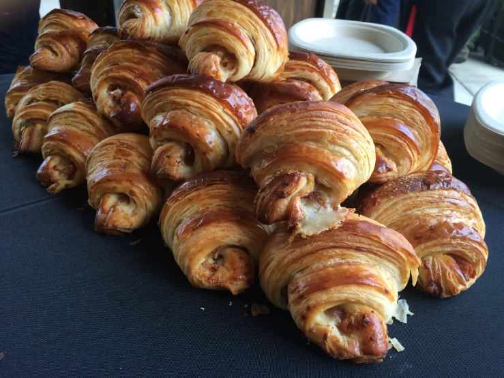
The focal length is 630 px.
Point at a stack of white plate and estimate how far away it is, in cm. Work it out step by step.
Pixel: (354, 46)
Opposite edges: (288, 32), (414, 56)
Apparent span = √((414 − 288)² + (56 − 32)²) = 128 px
Actual span ≈ 14.8 cm
Distance = focal length × actual span ÷ apparent span = 630 × 14.8 ÷ 128 = 72.8 cm
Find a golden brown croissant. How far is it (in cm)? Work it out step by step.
Pixel: (339, 284)
Opposite edges: (259, 259), (395, 301)
Apparent span = √((395 − 259)² + (301 − 259)²) = 142 px
Actual span ≈ 9.8 cm
Distance = focal length × actual span ÷ apparent span = 630 × 9.8 ÷ 142 = 43.5 cm
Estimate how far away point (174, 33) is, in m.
0.572
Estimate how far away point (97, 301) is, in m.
0.470
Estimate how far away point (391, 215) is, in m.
0.470
